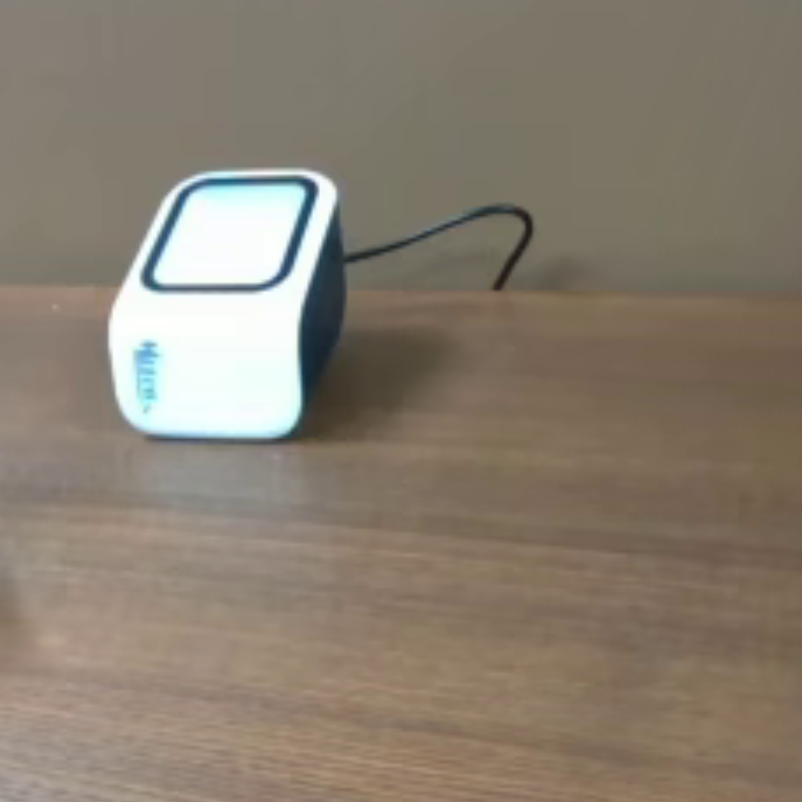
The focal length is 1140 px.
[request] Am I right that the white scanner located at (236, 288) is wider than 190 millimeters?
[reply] no
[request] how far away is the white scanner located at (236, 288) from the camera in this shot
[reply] about 50.6 centimeters
